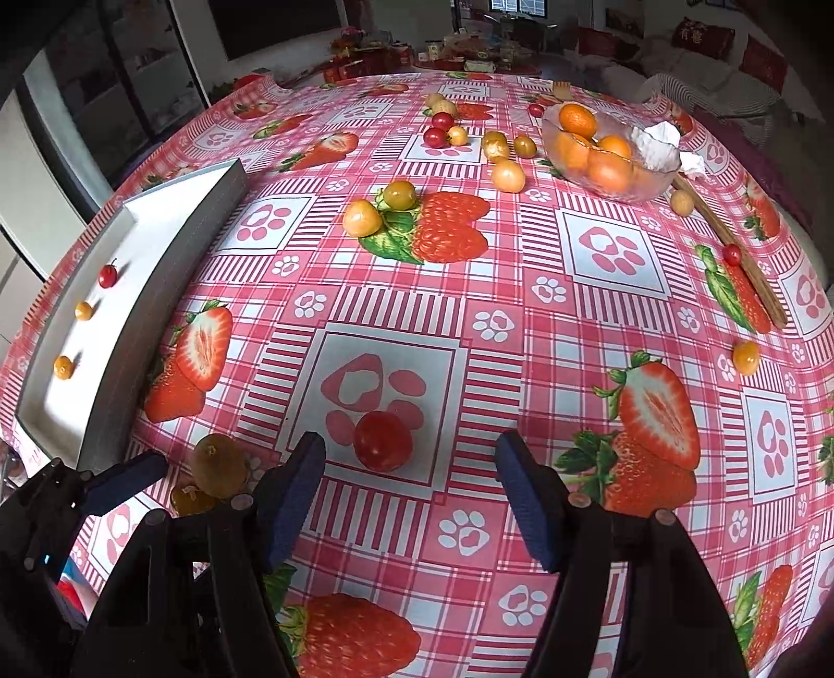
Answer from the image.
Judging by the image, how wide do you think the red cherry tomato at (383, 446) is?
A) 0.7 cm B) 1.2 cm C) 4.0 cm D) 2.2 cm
D
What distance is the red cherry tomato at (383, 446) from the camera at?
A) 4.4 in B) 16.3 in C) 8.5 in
A
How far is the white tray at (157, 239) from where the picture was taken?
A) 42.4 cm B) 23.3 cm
B
